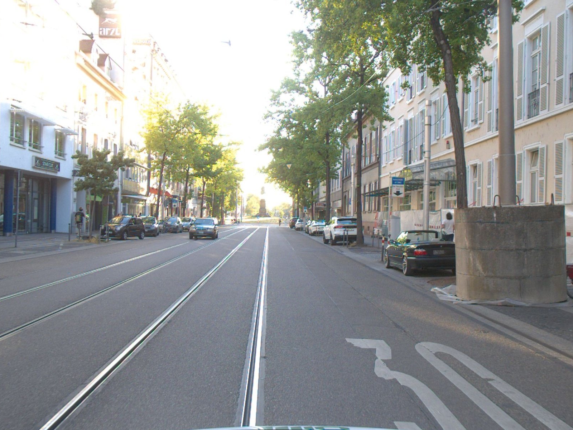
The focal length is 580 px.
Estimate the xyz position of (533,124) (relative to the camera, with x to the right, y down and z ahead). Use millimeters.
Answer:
(8779, -3055, 20737)

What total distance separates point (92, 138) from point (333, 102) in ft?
70.5

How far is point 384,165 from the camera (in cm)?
4683

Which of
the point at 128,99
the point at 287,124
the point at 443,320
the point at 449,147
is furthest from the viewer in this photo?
the point at 128,99

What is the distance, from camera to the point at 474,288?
39.1 feet

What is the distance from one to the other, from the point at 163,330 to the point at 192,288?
14.2 ft

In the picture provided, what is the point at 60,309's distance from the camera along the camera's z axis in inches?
355

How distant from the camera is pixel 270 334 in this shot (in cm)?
745

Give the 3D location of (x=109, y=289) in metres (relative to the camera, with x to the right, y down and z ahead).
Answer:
(-3.56, 1.42, 11.52)

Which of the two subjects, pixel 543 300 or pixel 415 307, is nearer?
pixel 415 307

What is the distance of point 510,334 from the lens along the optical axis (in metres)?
8.20

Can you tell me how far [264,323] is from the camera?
326 inches

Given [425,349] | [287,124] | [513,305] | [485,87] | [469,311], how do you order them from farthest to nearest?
[287,124], [485,87], [513,305], [469,311], [425,349]

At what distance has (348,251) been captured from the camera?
2828 cm

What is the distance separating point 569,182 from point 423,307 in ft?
34.6

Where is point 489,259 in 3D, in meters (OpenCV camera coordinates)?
(3.94, 0.83, 11.36)

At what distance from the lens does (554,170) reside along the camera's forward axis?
63.0 feet

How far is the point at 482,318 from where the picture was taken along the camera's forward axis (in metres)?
9.56

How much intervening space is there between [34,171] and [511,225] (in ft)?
96.4

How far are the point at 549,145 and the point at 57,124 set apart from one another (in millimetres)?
27319

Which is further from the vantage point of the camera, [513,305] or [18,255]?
[18,255]

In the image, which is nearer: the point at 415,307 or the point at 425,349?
the point at 425,349

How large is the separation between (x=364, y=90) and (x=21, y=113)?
18.1 meters
